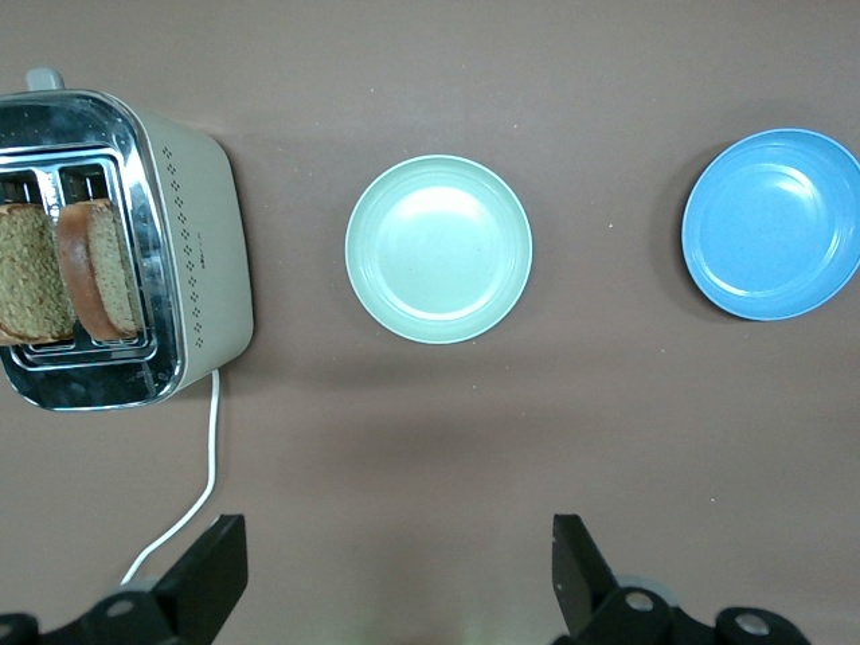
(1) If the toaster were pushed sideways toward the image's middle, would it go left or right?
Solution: right
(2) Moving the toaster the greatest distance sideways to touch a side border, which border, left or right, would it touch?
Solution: right
